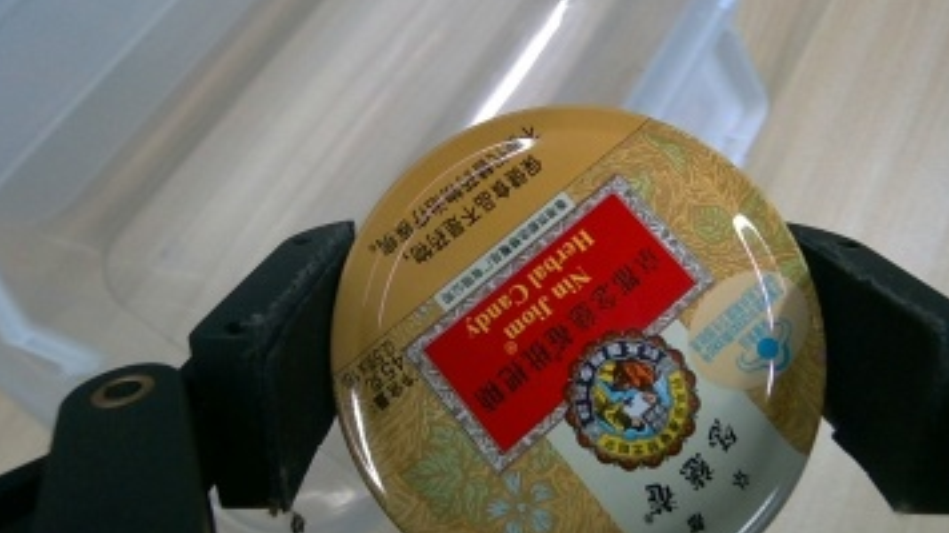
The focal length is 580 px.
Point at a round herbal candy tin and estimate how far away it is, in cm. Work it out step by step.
Location: (579, 355)
Opposite edges: (334, 322), (819, 322)
Apparent span = 819 - 334 = 485 px
Actual span ≈ 6.5 cm
Depth = focal length * actual span / apparent span = 580 * 6.5 / 485 = 7.8 cm
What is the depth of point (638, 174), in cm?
8.0
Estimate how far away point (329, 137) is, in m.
0.267
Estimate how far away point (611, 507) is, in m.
0.072
